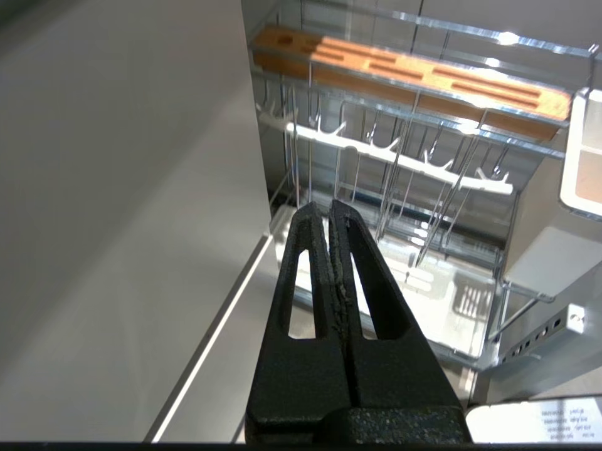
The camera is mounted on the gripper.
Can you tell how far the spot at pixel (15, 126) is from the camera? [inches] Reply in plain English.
Roughly 6.6in.
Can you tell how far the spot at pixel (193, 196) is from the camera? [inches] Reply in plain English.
Roughly 12.6in.
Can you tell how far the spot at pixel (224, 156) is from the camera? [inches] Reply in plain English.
Roughly 13.5in.
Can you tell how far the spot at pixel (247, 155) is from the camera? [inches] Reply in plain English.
Roughly 15.1in.
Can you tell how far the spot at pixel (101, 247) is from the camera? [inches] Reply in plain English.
Roughly 9.5in.
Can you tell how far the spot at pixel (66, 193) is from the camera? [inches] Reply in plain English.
Roughly 8.0in.
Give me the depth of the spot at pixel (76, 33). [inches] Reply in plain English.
Around 7.1in.
